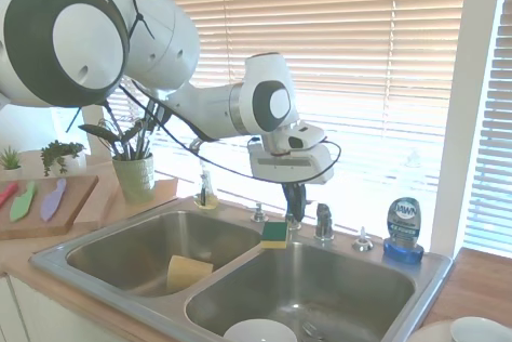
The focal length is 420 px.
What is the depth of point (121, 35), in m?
0.401
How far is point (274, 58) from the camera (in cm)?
75.6
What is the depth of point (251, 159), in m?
0.920
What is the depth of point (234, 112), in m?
0.716
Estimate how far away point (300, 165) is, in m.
0.839
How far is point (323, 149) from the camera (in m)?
0.812
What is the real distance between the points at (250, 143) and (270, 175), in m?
0.086
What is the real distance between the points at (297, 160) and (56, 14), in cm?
54.4
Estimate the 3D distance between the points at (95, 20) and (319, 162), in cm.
49.7
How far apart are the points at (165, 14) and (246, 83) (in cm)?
23.7
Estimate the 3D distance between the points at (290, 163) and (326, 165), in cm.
8.2
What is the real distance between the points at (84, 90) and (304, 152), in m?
0.481
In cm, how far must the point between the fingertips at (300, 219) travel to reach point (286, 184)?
8.8
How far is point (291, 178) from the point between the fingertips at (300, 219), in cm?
10.9
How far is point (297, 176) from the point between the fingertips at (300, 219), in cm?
11.6
